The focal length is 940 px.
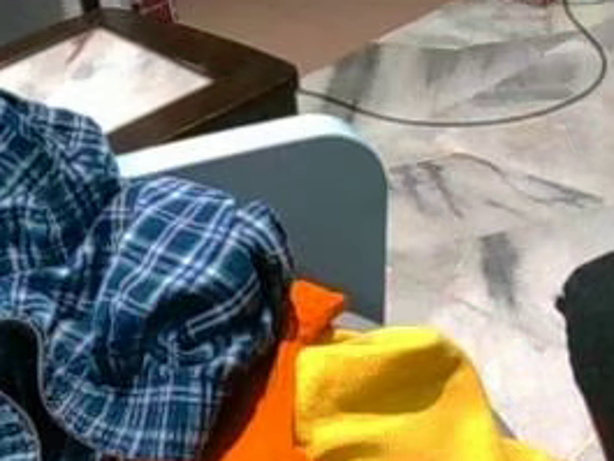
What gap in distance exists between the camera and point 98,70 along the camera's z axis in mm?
1064

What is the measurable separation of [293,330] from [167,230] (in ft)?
0.21

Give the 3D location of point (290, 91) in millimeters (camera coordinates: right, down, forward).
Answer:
(-19, -145, 999)

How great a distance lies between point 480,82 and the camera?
5.516ft

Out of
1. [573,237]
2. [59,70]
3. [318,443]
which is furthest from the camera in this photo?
[573,237]

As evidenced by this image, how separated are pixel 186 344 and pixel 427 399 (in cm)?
9.6

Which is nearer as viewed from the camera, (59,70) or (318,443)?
(318,443)

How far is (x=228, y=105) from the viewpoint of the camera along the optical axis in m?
0.95

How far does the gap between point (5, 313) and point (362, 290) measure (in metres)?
0.26

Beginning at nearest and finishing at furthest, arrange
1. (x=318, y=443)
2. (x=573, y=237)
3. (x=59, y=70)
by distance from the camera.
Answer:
(x=318, y=443)
(x=59, y=70)
(x=573, y=237)

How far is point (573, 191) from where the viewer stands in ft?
4.65

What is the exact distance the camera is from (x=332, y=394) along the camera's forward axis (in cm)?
35.8

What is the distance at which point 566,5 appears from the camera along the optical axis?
1856 millimetres

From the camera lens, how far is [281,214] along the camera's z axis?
0.51 m

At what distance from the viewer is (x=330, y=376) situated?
361 mm

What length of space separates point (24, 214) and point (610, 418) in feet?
1.25

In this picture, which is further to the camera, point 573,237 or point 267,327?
point 573,237

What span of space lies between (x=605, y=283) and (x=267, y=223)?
10.96 inches

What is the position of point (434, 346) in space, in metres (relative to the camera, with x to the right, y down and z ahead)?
(0.049, 0.046, 0.371)

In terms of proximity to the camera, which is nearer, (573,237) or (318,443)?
(318,443)

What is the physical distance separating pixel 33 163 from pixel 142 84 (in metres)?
0.59

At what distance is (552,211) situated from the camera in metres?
1.39

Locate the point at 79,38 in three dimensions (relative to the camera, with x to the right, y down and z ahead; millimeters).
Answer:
(-282, -237, 1142)
